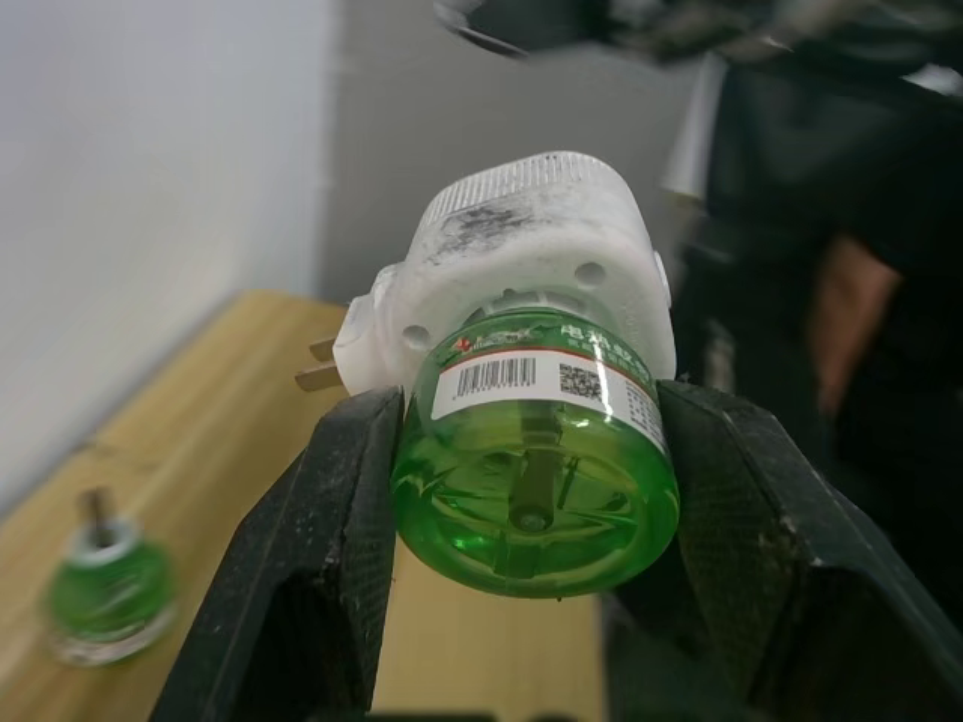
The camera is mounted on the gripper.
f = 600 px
Operator: What width must the gripper clear to close on the round green translucent liquid bottle located at <533, 482> in mm? Leave out the unit.
Robot: 38
